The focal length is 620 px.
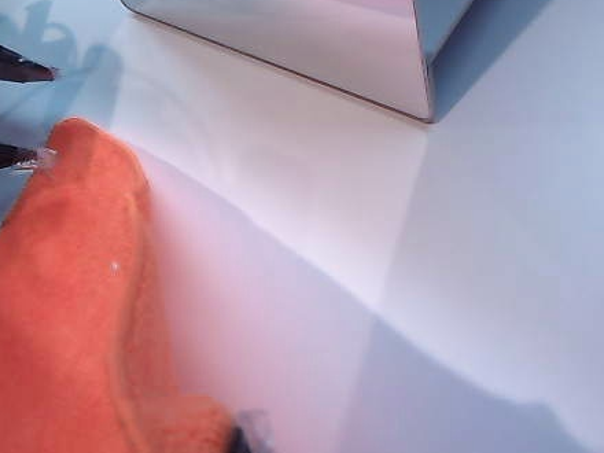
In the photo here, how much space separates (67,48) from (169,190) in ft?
0.42

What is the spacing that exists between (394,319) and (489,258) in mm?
40

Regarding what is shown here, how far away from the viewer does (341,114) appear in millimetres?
269

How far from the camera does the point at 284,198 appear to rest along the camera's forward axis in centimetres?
26.7

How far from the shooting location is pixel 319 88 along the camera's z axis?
10.92 inches

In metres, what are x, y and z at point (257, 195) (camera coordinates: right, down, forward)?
(-0.020, -0.014, 0.273)

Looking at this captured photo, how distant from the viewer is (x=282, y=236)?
26.2 cm

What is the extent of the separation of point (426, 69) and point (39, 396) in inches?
8.30

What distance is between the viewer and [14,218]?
1.050 feet

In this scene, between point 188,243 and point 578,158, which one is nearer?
point 578,158

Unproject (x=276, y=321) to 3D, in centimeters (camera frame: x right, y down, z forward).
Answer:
(-1.0, 3.8, 25.1)

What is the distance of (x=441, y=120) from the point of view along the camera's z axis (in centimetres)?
25.0

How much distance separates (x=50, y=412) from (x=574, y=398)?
0.673ft

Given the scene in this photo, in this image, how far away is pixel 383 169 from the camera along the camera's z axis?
253 millimetres

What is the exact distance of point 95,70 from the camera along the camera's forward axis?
0.34m

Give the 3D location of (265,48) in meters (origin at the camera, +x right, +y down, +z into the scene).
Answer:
(-0.016, -0.081, 0.279)

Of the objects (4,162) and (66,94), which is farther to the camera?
(66,94)

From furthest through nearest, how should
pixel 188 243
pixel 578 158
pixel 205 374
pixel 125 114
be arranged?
pixel 125 114, pixel 188 243, pixel 205 374, pixel 578 158

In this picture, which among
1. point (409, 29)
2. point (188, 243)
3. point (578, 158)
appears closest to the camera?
point (409, 29)

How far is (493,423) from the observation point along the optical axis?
8.27 inches

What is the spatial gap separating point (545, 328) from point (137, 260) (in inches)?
6.71

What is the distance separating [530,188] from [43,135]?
0.26 metres
